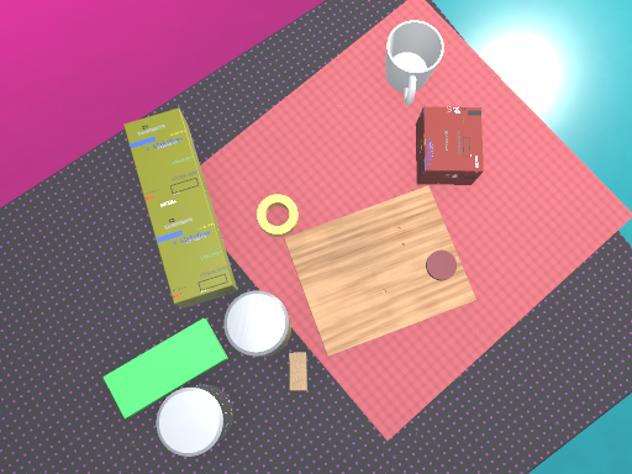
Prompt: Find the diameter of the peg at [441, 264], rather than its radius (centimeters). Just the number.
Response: 3.9

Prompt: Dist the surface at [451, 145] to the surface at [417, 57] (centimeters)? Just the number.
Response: 16.1

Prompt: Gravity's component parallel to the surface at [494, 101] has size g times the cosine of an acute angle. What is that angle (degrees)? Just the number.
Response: 90

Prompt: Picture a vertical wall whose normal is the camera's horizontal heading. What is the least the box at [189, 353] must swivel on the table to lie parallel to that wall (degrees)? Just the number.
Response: 31

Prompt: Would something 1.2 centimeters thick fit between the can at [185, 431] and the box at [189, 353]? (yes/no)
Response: no

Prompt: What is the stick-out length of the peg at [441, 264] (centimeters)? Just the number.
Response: 0.8

